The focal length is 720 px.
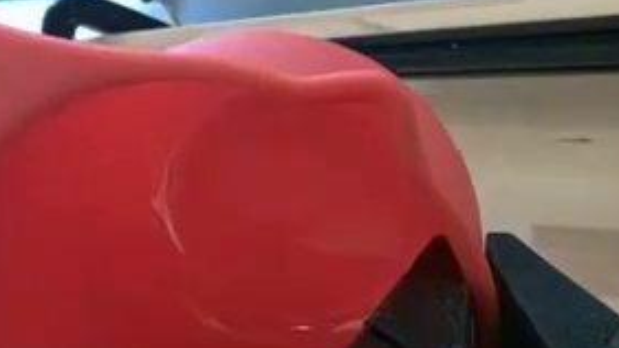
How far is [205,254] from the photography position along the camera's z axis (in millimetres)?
117

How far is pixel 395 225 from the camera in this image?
0.111m

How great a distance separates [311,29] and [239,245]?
32.0 cm

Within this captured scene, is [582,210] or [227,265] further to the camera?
[582,210]

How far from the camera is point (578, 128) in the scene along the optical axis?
0.306 meters

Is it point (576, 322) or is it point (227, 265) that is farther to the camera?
point (227, 265)

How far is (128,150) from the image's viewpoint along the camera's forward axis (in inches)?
4.34

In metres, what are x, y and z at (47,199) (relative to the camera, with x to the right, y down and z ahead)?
(-0.036, 0.003, 0.108)

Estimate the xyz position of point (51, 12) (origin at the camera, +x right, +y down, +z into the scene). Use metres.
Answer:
(-0.199, -0.128, 0.590)

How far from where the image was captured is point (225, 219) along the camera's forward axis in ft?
0.379

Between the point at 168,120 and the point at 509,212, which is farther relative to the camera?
the point at 509,212

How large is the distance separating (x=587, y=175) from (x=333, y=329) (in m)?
0.218

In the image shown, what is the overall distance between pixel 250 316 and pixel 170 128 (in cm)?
3.3

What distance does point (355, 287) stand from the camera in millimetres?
115

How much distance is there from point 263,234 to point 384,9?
297 mm

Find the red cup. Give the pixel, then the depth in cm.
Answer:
[168,263], 11.7 cm

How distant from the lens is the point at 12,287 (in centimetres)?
10.9

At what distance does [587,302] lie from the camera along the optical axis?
7.9cm
